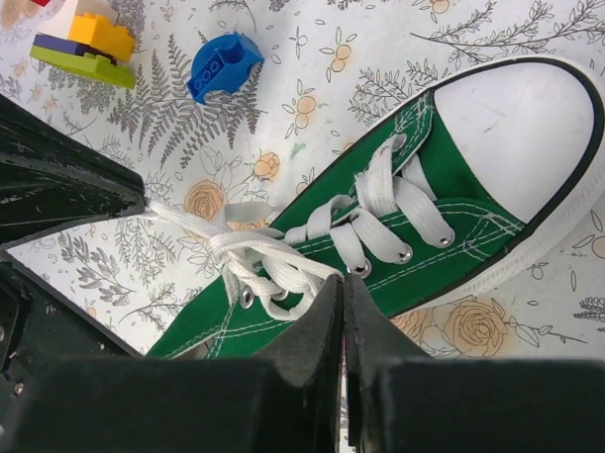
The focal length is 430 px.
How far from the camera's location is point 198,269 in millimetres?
293

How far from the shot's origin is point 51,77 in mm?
421

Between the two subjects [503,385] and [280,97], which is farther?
[280,97]

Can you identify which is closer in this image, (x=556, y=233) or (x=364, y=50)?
(x=556, y=233)

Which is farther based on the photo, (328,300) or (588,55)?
(588,55)

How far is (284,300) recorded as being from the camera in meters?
0.175

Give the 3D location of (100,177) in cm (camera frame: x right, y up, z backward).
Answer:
(-8.6, 2.1, -19.3)

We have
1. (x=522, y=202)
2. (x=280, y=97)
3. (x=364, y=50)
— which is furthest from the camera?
(x=280, y=97)

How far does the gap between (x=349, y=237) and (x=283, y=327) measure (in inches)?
1.92

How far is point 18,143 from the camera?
173 mm

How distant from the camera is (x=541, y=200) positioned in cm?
14.9

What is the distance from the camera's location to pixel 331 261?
170 millimetres

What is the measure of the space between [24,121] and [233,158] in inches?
4.88

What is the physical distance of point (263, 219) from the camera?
0.239m

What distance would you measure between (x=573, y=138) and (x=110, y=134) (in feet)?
1.099

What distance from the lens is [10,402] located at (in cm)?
39.3

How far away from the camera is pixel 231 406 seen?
0.032 m

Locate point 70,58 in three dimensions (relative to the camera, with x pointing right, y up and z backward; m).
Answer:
(-0.174, 0.127, -0.344)

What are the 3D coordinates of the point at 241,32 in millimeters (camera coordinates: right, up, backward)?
(-40, 131, -294)

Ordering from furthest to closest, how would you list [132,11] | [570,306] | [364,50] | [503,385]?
1. [132,11]
2. [364,50]
3. [570,306]
4. [503,385]

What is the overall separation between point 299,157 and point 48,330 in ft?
0.912

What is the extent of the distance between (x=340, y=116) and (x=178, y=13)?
17.2 cm

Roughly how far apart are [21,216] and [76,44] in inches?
8.01
